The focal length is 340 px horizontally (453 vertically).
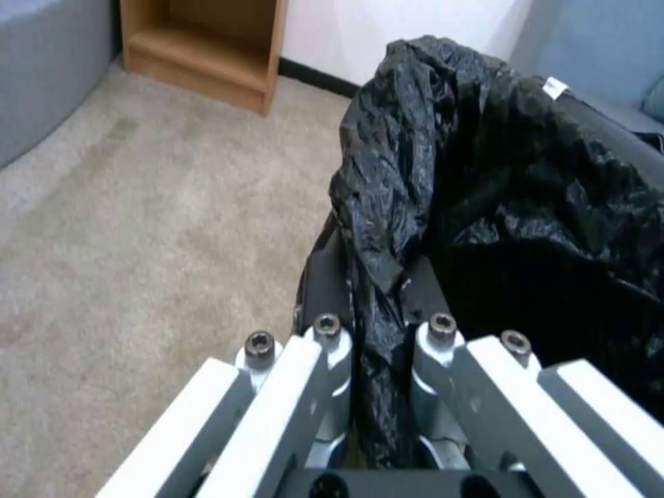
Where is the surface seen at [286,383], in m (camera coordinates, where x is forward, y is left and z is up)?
(0.076, 0.010, -0.023)

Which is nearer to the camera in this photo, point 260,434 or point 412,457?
point 260,434

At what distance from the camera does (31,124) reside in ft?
2.043

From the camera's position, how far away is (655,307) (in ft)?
0.593

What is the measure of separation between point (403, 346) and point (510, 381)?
0.098 ft

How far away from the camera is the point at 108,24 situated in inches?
33.61

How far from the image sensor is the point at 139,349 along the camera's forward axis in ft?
1.508

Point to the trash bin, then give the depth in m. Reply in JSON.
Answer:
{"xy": [526, 207], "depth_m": 0.178}

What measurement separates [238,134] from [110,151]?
299 mm

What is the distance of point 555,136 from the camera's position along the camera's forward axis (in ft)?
0.549

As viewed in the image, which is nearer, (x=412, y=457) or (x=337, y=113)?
(x=412, y=457)

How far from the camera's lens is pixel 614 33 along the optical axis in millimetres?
1047

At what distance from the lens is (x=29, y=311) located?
448 millimetres

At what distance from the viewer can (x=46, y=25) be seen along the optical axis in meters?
0.624

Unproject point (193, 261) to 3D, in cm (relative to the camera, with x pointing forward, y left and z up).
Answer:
(58.2, 23.8, -1.7)

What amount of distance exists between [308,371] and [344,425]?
0.083 ft

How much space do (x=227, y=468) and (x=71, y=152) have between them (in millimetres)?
798

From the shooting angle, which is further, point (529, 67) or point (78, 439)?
point (529, 67)
